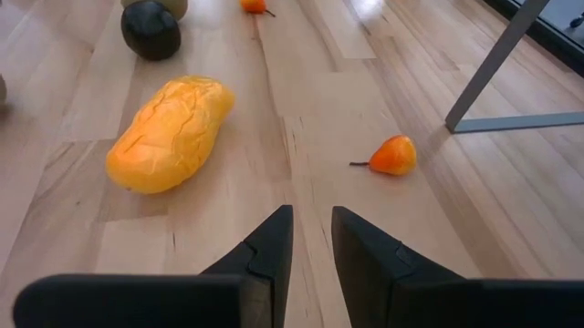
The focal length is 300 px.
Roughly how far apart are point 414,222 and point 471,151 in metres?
0.105

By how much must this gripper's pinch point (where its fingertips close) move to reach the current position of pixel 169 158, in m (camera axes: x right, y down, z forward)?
(-0.086, -0.023, 0.075)

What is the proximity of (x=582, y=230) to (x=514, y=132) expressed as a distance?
106 millimetres

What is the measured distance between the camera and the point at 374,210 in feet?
0.729

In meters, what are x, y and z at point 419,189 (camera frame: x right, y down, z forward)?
(0.104, 0.019, 0.238)

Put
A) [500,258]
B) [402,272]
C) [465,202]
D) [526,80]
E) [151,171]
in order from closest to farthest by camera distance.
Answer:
[402,272] < [151,171] < [500,258] < [465,202] < [526,80]

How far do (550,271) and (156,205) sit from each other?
0.919 ft

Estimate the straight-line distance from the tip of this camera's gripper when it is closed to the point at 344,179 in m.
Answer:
0.133

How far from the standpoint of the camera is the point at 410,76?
336 mm

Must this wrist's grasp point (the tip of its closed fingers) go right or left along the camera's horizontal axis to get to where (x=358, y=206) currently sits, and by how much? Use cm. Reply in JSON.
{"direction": "right", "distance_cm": 4.1}

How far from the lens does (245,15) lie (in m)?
0.397

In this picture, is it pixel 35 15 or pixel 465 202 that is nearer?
pixel 465 202

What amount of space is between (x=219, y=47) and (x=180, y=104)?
16.7cm

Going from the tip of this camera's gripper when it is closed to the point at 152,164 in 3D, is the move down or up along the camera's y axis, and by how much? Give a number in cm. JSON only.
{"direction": "up", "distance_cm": 2.0}

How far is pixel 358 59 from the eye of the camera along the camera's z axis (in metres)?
0.349

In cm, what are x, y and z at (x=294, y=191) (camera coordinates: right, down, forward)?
(0.3, 2.0, 22.7)

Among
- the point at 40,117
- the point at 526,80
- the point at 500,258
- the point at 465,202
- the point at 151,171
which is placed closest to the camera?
the point at 151,171

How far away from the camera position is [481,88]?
239 mm

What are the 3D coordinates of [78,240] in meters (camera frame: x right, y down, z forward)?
(-0.138, 0.048, 0.191)

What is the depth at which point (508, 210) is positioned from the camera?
232 mm

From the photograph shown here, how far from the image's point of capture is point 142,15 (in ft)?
0.942

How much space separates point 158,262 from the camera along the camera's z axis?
0.186m

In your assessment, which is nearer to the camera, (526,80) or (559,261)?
(559,261)

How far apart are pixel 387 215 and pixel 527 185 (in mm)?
135

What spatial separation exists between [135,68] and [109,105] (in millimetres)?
59

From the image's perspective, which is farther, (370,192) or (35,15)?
(35,15)

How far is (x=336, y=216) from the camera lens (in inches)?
3.94
